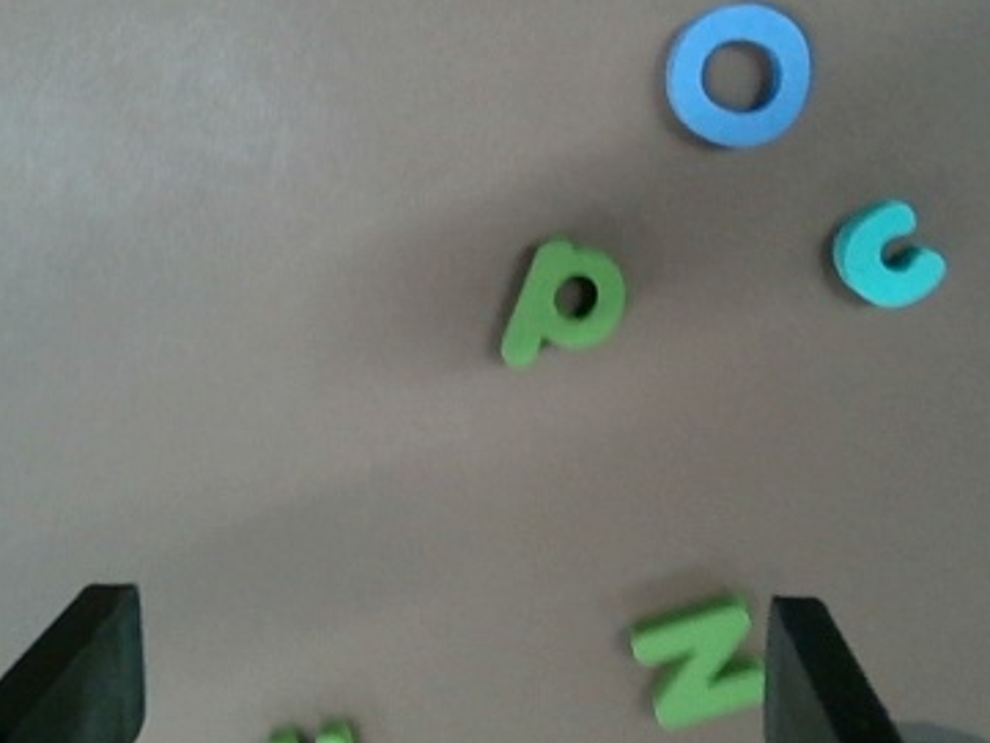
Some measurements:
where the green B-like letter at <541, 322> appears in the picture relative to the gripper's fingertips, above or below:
above
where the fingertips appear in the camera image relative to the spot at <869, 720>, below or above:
above
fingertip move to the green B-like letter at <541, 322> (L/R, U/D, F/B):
right 1.5 centimetres, up 3.5 centimetres and forward 9.7 centimetres
